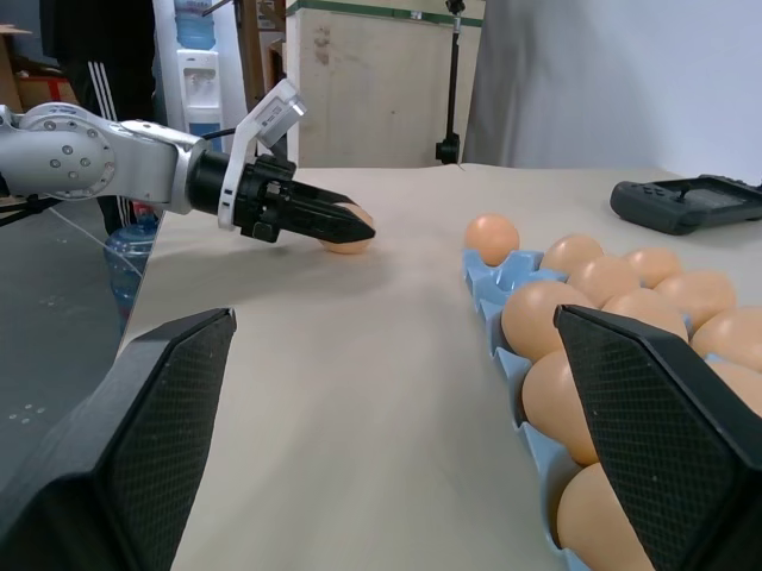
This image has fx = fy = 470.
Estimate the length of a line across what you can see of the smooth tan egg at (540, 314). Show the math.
Actual span ~ 4.1 cm
Edges: (515, 350), (563, 283)
Span in the image = sqrt((563 - 515)**2 + (350 - 283)**2) = 82 px
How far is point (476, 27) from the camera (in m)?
1.078
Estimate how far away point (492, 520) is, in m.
0.171
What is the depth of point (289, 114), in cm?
33.7
